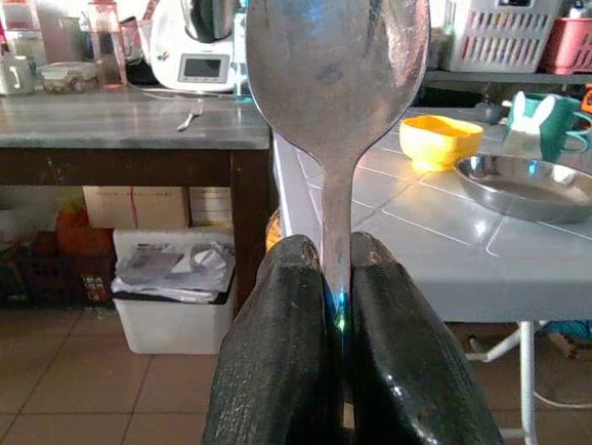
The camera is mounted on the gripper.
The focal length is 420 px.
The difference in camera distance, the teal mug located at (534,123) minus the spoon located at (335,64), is 44.8 cm.
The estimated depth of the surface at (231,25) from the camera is 104.6 cm.
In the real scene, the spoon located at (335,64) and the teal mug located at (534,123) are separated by 55.0 cm, point to point.
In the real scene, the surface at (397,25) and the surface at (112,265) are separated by 138.7 cm, point to point.
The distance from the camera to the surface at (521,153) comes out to 58.1 cm.
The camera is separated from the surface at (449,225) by 41.2 cm.
